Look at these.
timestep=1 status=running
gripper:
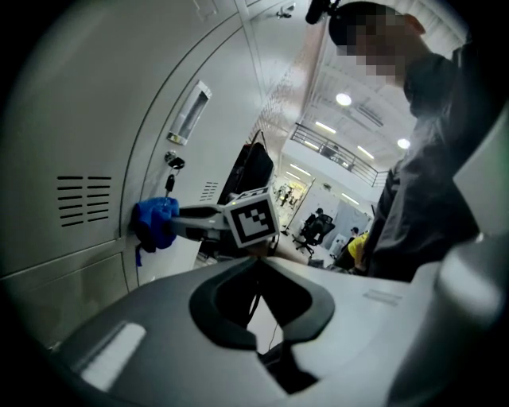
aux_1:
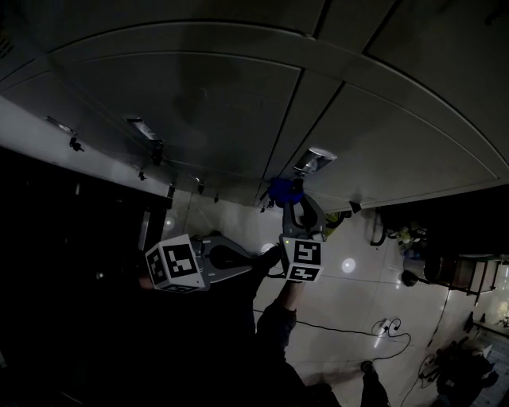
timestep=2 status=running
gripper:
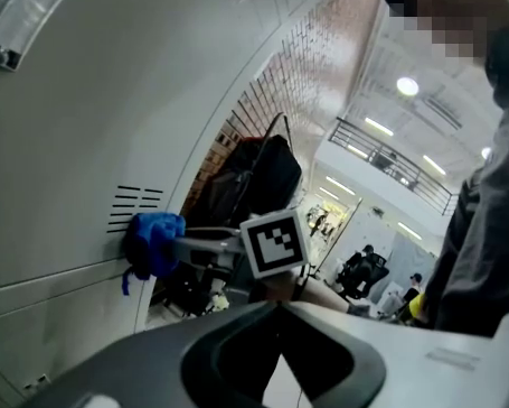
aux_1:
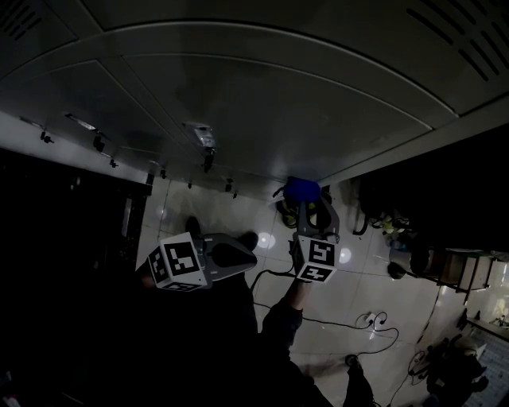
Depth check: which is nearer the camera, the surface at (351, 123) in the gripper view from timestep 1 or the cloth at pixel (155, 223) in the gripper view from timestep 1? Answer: The cloth at pixel (155, 223) in the gripper view from timestep 1
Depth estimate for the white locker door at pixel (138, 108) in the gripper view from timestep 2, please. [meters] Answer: About 0.14 m
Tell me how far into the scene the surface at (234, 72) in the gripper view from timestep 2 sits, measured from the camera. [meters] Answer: About 0.21 m
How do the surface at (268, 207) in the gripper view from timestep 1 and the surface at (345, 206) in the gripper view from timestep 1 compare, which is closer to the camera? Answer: The surface at (268, 207) in the gripper view from timestep 1
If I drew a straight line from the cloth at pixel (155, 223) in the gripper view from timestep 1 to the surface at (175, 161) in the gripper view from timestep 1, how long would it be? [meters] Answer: About 0.10 m
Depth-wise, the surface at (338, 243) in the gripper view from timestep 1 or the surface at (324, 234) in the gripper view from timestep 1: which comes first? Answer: The surface at (324, 234) in the gripper view from timestep 1
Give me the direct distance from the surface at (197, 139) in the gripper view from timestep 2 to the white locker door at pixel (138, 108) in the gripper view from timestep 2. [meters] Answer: About 0.10 m
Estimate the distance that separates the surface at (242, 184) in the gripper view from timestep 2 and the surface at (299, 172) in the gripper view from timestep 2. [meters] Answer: About 0.47 m
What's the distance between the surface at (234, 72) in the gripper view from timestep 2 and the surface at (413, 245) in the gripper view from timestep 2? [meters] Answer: About 4.36 m
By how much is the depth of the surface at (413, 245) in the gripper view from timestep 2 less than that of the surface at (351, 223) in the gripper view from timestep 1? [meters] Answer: 0.62 m
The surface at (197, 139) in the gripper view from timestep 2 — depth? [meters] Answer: About 0.23 m
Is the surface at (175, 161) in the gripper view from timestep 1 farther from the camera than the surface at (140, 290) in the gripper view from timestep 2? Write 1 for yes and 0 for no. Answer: 0
